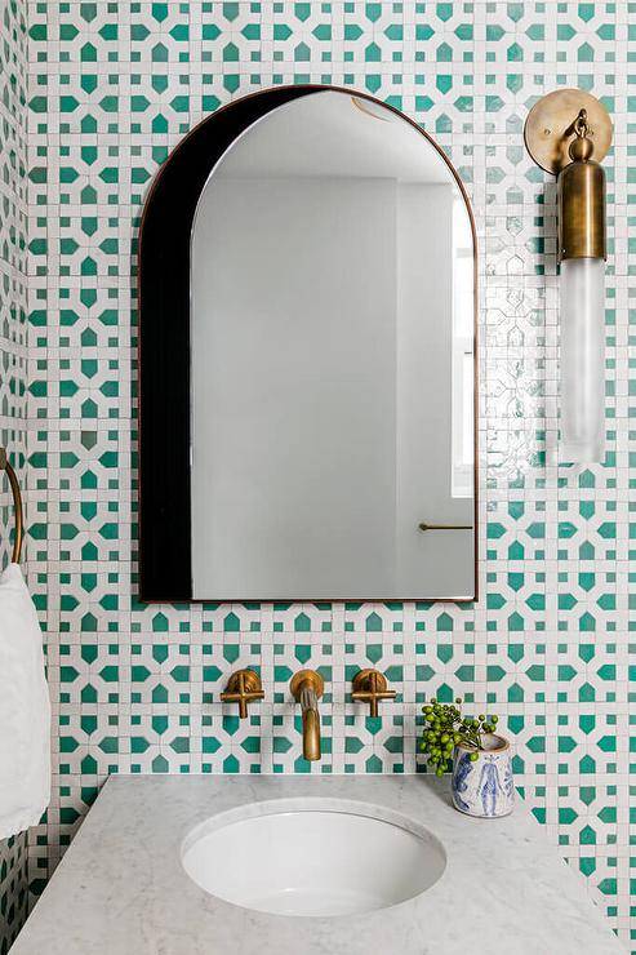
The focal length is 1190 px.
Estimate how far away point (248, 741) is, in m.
1.791
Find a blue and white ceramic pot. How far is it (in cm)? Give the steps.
Position in the image: (484, 778)
Opposite edges: (480, 817), (489, 733)
Size in pixels = sqrt((489 - 480)^2 + (817 - 733)^2) = 84 px
True size: about 11.7 cm
Distance = focal length * true size / size in pixels = 1190 * 11.7 / 84 = 165.8 cm
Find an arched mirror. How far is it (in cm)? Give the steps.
Position in the image: (306, 358)
Opposite edges: (306, 87), (310, 598)
Size in pixels = sqrt((310 - 306)^2 + (598 - 87)^2) = 511 px
True size: about 76.4 cm
Distance = focal length * true size / size in pixels = 1190 * 76.4 / 511 = 177.9 cm
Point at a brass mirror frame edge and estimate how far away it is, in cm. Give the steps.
Position in the image: (474, 346)
Opposite edges: (319, 87), (354, 602)
Size in pixels = sqrt((354 - 319)^2 + (602 - 87)^2) = 516 px
True size: about 76.7 cm
Distance = focal length * true size / size in pixels = 1190 * 76.7 / 516 = 176.9 cm
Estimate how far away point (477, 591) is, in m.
1.791
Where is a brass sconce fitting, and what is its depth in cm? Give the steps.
Position in the image: (574, 164)
Opposite edges: (563, 89), (587, 257)
Size in pixels = sqrt((587 - 563)^2 + (257 - 89)^2) = 170 px
True size: about 25.0 cm
Distance = focal length * true size / size in pixels = 1190 * 25.0 / 170 = 175.0 cm
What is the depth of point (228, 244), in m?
1.776
